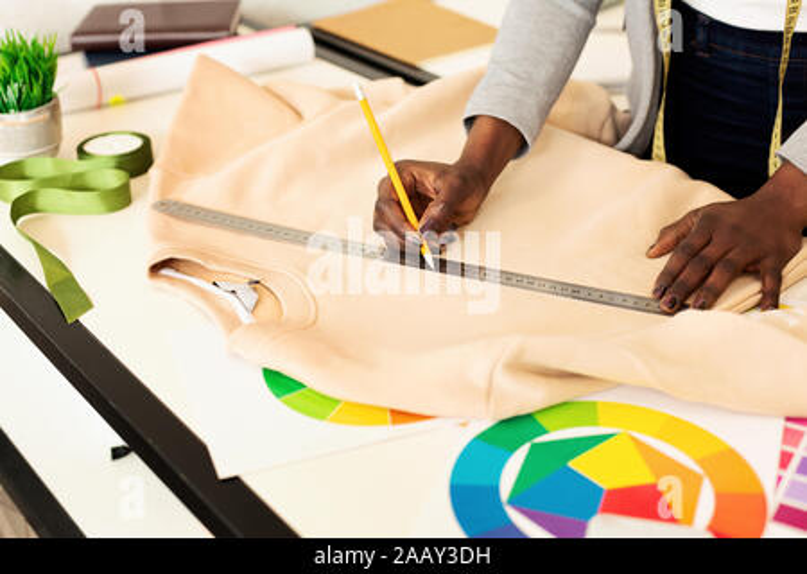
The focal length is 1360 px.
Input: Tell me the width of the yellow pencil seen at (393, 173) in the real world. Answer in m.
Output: 0.007 m
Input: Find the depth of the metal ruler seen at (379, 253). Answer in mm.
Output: 1186 mm
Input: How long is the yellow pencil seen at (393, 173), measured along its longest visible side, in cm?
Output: 17.4 cm
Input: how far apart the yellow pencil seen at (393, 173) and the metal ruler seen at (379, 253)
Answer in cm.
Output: 7.3 cm
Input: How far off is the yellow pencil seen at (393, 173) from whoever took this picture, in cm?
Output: 119.4 cm
